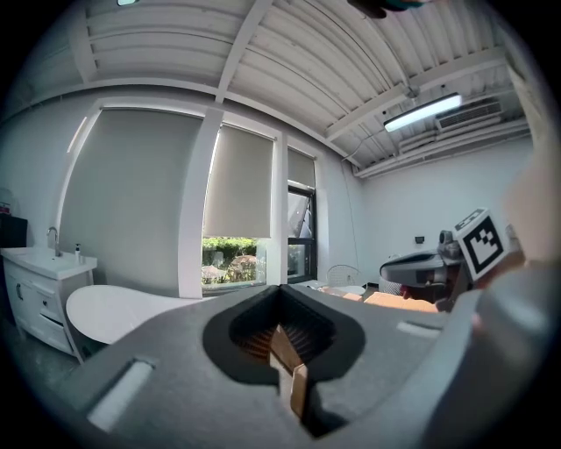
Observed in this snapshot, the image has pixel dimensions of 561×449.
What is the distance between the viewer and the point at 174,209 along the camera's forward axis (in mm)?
1067

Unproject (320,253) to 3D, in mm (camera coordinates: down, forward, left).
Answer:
(506, 1982, -652)

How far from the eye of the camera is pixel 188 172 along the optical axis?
40.83 inches

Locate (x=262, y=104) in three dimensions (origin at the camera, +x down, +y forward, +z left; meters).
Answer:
(-1.398, 1.280, 0.194)

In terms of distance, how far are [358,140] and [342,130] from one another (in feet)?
2.19

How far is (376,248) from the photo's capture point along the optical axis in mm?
2436

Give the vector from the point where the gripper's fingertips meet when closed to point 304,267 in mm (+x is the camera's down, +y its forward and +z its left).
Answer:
(738, 2007, -426)

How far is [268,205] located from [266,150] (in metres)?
0.78

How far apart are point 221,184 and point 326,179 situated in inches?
62.03

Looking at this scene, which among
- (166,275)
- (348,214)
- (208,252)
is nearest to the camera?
(166,275)

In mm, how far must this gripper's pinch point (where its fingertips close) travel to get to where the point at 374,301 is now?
972

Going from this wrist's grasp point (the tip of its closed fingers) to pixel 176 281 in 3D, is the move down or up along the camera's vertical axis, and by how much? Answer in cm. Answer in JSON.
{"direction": "down", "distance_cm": 51.6}

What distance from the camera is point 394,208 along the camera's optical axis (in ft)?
7.13

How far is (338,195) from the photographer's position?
7.047 ft

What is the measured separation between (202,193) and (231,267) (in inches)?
36.19

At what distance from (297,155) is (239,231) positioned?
1.51 meters

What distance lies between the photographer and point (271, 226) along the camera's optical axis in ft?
5.30

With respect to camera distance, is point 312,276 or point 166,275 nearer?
point 166,275

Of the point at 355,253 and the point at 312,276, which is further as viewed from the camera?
the point at 355,253

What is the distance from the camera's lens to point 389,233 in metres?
2.23

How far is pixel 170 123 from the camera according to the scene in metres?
1.04

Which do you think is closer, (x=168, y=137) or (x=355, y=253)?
(x=168, y=137)

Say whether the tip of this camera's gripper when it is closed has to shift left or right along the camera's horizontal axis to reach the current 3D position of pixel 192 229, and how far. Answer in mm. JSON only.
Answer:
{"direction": "left", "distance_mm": 752}

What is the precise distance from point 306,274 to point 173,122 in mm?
2833

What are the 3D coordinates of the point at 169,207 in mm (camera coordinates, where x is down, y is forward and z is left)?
(-126, 1040, 1033)

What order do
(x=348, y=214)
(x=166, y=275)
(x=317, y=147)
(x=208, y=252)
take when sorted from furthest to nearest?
(x=348, y=214) > (x=317, y=147) > (x=208, y=252) > (x=166, y=275)

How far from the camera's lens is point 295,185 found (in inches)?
77.92
